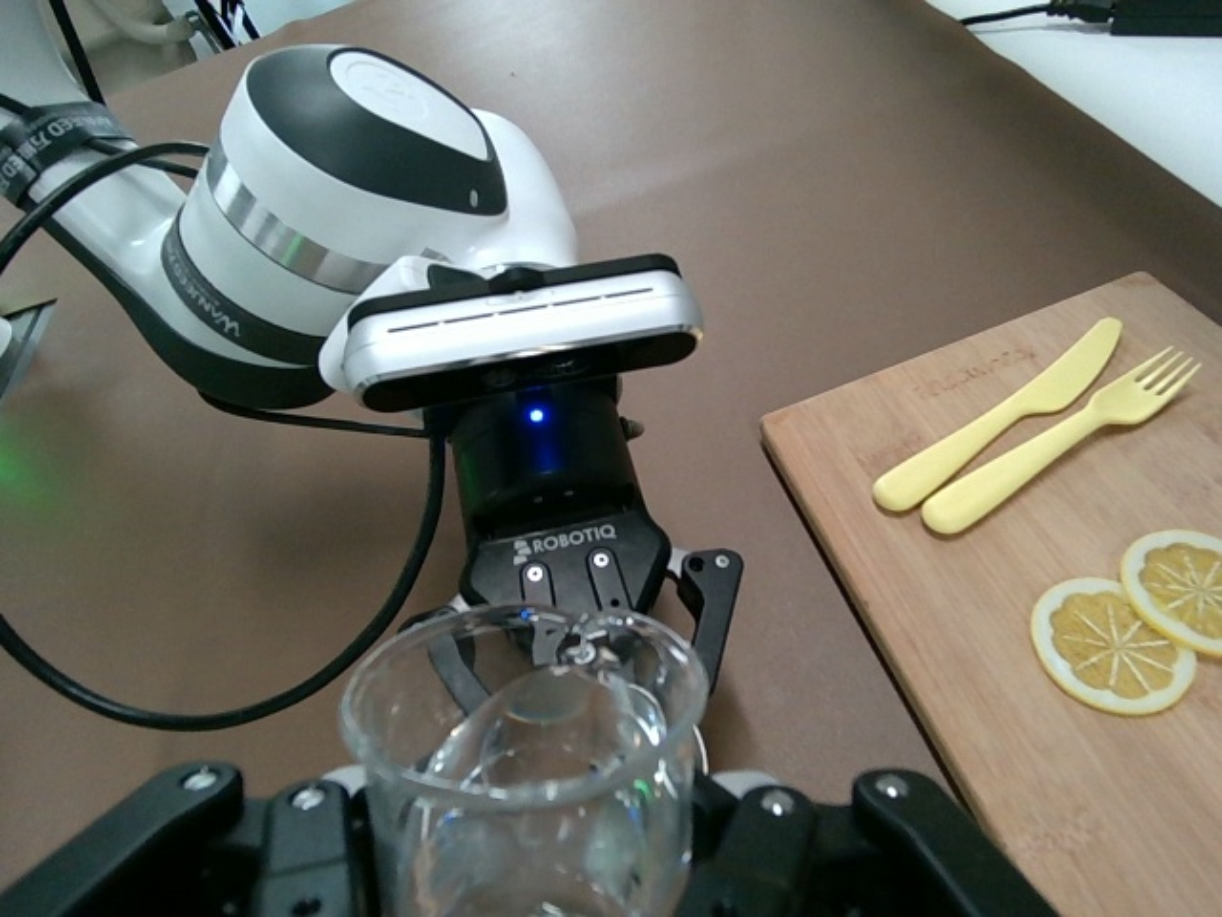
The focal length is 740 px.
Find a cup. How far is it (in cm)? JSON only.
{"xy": [524, 740], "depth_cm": 13.9}
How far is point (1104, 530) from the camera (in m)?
0.334
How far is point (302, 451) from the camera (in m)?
0.524
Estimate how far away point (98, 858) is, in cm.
8.6
